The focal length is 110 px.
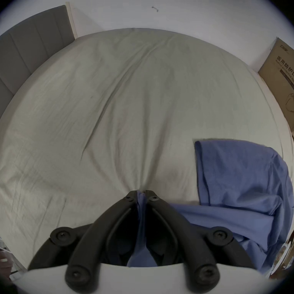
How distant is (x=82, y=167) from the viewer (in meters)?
0.12

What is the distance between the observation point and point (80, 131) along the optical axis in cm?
13.3

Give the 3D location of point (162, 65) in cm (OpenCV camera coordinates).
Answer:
(3.7, -18.9, 20.4)

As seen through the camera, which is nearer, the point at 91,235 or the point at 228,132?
the point at 91,235

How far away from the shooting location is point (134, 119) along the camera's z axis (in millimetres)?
144

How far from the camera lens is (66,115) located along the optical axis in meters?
0.14

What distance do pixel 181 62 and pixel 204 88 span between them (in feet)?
0.37

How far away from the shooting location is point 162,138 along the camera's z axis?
0.14 m

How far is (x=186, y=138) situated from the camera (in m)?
0.14

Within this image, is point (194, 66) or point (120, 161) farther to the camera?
point (194, 66)

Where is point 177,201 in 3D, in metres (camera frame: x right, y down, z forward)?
(0.035, 0.062, 0.112)

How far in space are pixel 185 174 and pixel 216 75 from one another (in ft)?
0.94

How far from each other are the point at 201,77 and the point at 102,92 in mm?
217

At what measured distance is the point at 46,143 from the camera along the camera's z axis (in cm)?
12.3

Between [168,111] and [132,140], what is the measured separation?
0.07 metres

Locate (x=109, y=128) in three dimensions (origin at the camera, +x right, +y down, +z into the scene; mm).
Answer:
(-49, -25, 137)

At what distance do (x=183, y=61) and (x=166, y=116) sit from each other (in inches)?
8.37

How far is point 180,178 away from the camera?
12.1cm

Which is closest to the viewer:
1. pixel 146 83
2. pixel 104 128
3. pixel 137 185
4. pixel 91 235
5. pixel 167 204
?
pixel 91 235

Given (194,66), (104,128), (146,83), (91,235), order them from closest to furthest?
1. (91,235)
2. (104,128)
3. (146,83)
4. (194,66)

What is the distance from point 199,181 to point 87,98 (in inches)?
8.32

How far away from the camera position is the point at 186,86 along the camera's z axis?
0.590 ft

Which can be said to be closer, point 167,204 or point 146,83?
point 167,204
